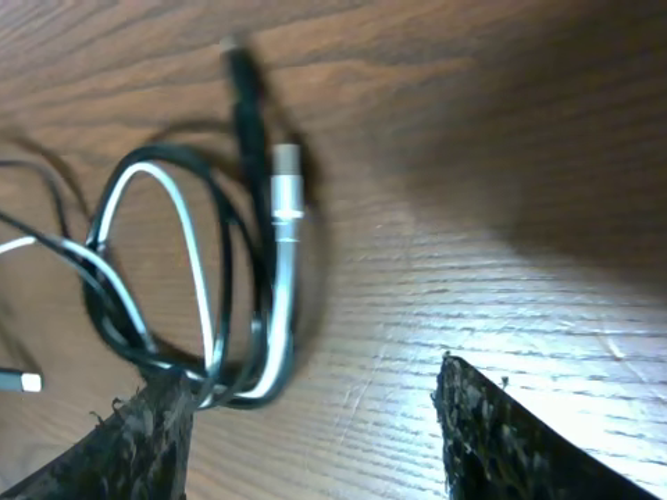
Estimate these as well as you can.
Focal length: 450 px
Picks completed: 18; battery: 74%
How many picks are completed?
18 picks

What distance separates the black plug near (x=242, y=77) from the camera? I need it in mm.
170 millimeters

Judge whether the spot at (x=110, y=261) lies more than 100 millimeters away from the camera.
yes

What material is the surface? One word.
Wood

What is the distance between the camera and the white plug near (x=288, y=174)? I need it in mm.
160 millimeters

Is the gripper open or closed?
It's open

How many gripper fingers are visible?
Two fingers

